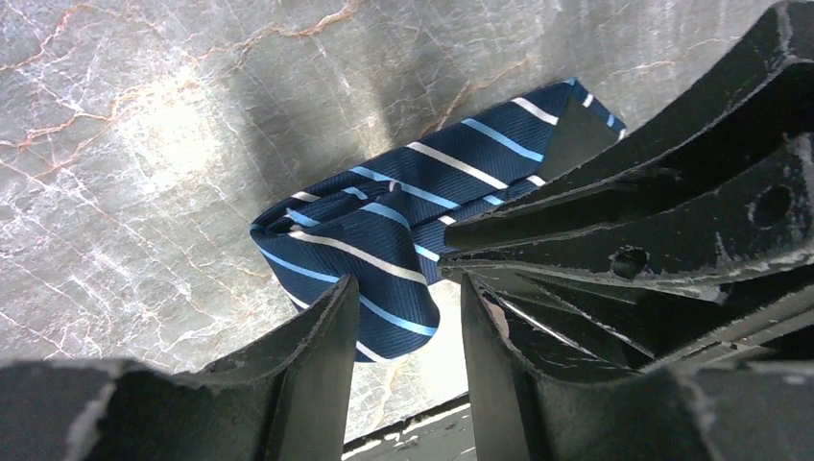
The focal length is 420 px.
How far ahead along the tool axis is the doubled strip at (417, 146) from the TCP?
About 5.7 cm along the axis.
